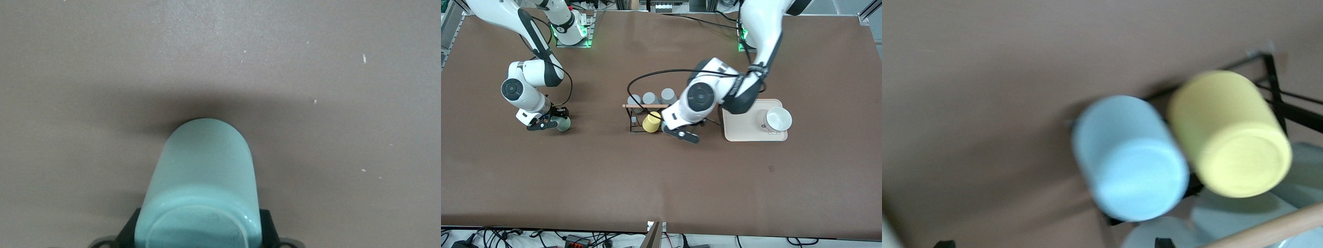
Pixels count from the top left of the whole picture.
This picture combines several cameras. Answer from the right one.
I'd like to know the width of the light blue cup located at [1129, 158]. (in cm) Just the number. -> 7.0
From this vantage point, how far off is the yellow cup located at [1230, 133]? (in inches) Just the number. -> 8.0
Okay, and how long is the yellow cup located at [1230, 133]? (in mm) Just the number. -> 97
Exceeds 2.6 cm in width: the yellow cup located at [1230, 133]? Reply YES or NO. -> YES
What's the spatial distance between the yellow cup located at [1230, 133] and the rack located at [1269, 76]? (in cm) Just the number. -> 21.1
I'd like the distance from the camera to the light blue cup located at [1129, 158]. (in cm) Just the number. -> 22.4
